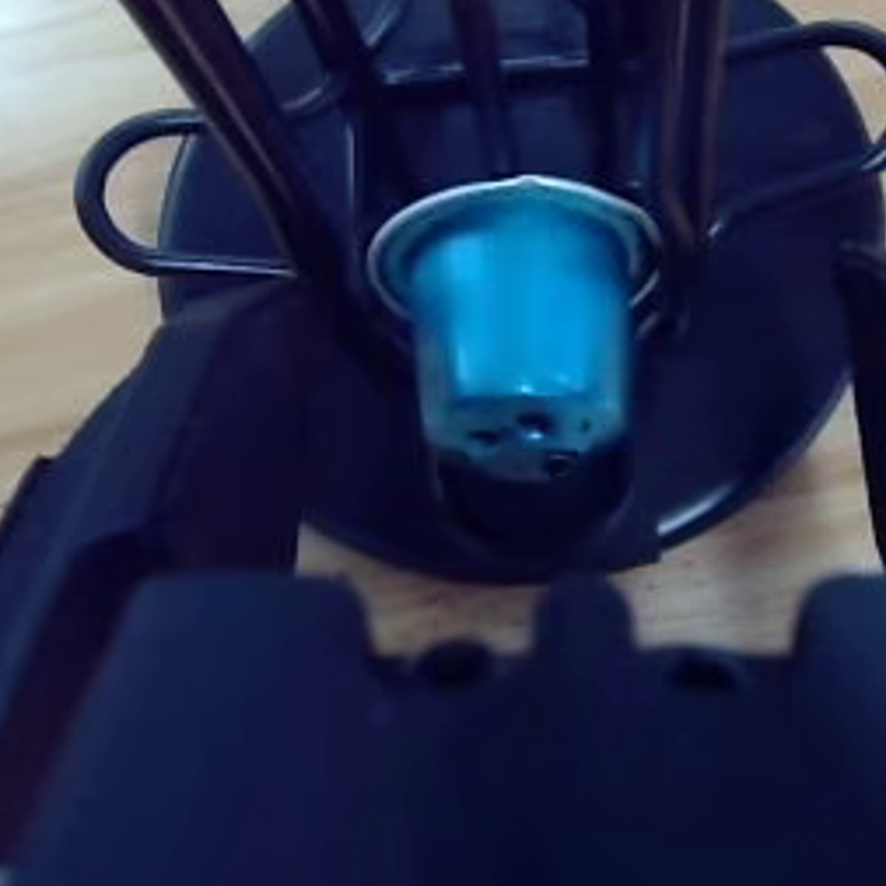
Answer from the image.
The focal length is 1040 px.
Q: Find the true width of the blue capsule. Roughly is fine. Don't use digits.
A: three centimetres
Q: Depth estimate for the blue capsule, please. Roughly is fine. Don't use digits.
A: twelve centimetres
